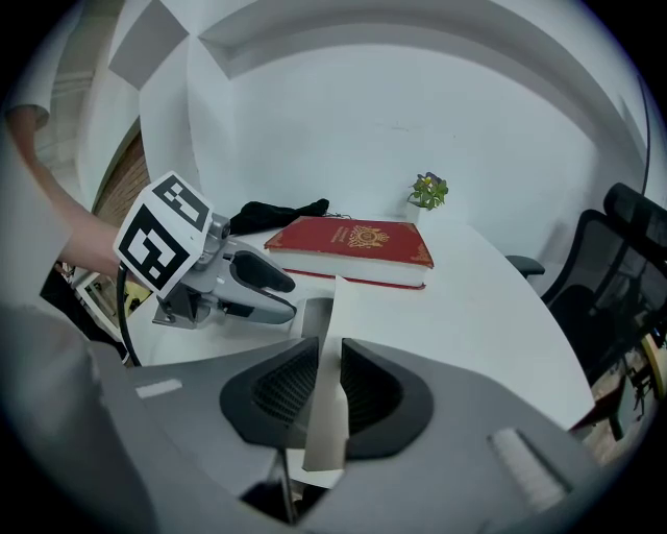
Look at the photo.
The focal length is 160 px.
- Between pixel [199, 236] and pixel [296, 326], how much farther out is the latter? Tell me briefly.
- Along the optical axis, pixel [296, 326] is offset behind pixel [199, 236] by 68 mm.
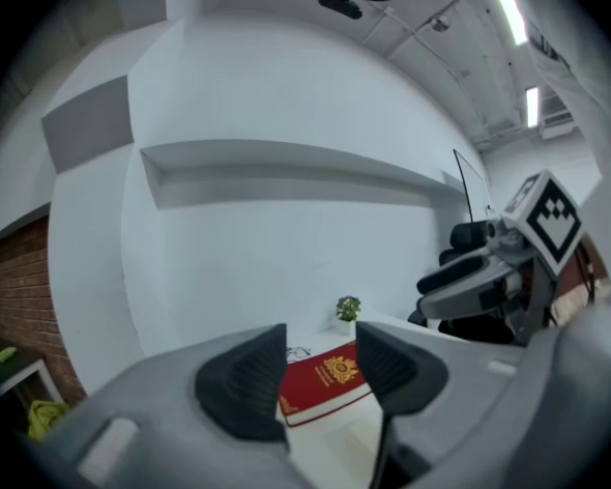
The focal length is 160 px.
- Between pixel [205, 179] and pixel [410, 261], how much farther out is the latter? Tell me briefly.
- Along the optical axis, pixel [410, 261] is offset behind pixel [205, 179] by 350 mm.
